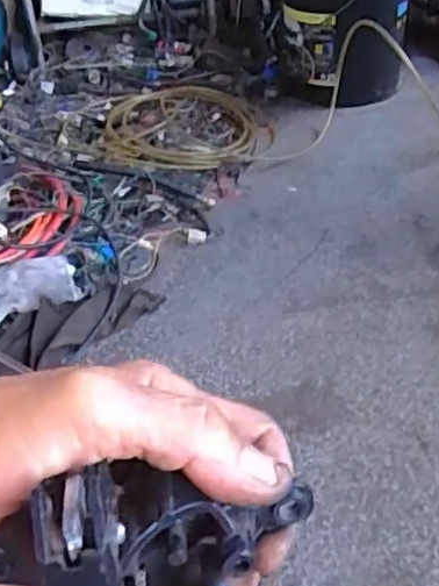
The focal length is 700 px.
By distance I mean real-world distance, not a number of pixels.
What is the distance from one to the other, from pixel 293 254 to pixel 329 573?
1.774 feet

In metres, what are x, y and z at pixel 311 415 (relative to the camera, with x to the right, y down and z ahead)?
(0.112, 0.147, 0.892)

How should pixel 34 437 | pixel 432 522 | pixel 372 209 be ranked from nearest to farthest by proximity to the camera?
pixel 34 437 < pixel 432 522 < pixel 372 209

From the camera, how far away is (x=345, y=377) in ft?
3.049

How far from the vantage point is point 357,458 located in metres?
0.838

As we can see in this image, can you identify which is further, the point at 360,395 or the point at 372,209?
the point at 372,209

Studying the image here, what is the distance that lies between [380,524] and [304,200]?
2.138ft

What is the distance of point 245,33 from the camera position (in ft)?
6.109

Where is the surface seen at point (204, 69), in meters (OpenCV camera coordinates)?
(-0.036, -0.569, 1.740)

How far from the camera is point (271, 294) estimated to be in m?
1.069

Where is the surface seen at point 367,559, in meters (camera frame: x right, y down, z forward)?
(0.146, 0.262, 0.743)

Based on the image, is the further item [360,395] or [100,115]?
[100,115]

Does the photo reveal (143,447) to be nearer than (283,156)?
Yes

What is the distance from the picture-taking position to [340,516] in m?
0.786

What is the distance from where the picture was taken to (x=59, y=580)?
179 millimetres

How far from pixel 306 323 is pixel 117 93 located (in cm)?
88.9

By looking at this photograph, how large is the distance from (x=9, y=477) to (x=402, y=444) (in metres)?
0.723

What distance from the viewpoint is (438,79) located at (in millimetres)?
1638

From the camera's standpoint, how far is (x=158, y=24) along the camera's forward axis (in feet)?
5.858

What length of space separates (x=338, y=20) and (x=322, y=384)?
86.8 cm

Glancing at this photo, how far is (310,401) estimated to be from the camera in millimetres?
909

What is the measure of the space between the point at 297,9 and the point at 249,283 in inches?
29.50

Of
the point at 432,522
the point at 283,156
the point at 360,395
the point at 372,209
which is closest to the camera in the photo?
the point at 432,522
